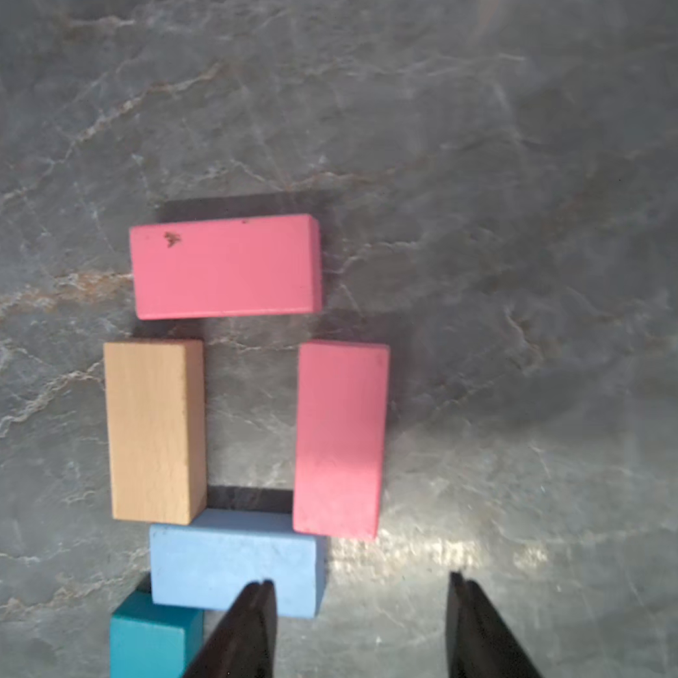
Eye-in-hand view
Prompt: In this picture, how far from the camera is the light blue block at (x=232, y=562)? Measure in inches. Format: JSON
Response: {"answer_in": 6.0}

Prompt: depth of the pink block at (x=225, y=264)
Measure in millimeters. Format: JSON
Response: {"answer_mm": 141}

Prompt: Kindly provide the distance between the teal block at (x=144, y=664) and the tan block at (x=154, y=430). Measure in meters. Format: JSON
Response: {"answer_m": 0.084}

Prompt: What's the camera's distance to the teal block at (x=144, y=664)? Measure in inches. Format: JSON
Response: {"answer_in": 6.4}

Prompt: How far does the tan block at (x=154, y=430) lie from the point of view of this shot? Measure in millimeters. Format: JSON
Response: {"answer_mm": 151}

